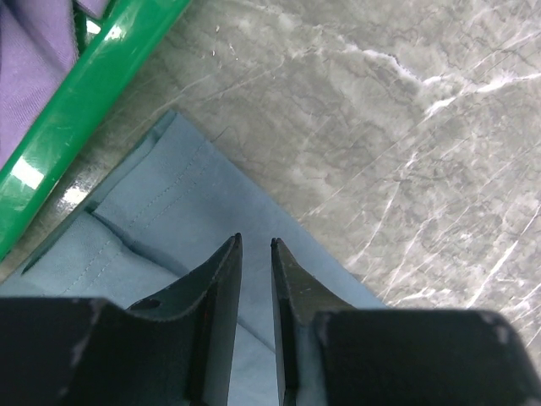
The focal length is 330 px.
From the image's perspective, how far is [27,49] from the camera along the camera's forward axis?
10.8 cm

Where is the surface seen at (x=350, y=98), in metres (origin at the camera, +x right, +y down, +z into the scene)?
(0.042, -0.055, 0.171)

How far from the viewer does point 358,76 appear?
16.8 centimetres

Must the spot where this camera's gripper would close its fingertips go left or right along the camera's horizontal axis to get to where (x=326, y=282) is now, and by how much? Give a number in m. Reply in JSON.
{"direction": "right", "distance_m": 0.042}

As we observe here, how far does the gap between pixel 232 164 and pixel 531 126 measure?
20.1cm

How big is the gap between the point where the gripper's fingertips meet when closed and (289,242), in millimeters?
42

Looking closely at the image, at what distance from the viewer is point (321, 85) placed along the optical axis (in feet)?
0.538

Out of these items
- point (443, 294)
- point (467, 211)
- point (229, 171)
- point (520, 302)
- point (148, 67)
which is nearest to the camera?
point (148, 67)

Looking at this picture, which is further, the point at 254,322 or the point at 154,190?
the point at 254,322

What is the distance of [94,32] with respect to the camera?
0.402 feet

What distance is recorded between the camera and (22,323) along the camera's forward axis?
32 millimetres

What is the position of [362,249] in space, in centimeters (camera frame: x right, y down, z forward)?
(5.8, 2.8, 20.6)

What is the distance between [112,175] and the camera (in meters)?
0.144

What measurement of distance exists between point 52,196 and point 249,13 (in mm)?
118

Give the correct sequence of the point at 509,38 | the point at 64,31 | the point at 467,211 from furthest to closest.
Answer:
1. the point at 467,211
2. the point at 509,38
3. the point at 64,31

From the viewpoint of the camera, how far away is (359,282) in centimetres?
21.4

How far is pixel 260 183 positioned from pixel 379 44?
0.093 metres

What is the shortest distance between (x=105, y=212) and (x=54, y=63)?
63mm

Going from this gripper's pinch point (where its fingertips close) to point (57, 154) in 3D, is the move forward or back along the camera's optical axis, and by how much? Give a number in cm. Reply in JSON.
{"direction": "back", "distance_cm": 6.5}

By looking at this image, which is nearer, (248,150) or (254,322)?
(248,150)

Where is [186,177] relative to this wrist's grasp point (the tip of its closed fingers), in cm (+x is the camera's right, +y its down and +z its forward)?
(-3.3, -3.1, 0.5)

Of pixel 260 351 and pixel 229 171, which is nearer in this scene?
pixel 229 171

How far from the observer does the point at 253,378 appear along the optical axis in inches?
8.42

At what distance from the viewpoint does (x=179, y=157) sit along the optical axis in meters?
0.148

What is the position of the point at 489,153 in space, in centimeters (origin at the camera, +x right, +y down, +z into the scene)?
(14.3, -3.4, 21.3)

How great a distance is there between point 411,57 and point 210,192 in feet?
0.417

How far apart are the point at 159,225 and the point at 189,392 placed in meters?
0.106
